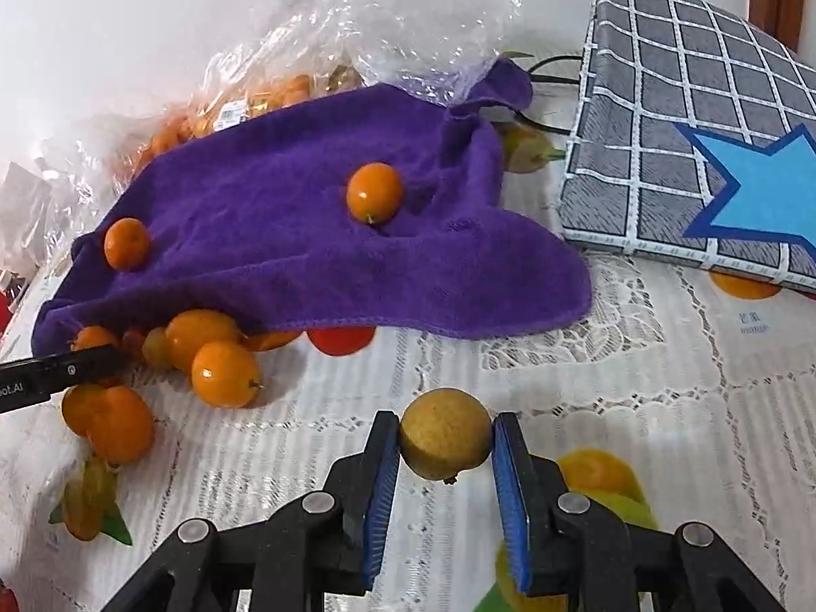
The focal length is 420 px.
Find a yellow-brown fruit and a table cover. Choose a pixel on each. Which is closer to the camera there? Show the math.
Yellow-brown fruit: pixel (446, 434), depth ≈ 10.3 cm
Table cover: pixel (672, 400), depth ≈ 14.0 cm
Comparison: 10.3 < 14.0
Closer to the camera: yellow-brown fruit
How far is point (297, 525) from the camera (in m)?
0.066
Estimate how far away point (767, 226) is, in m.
0.154
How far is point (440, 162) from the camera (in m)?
0.237
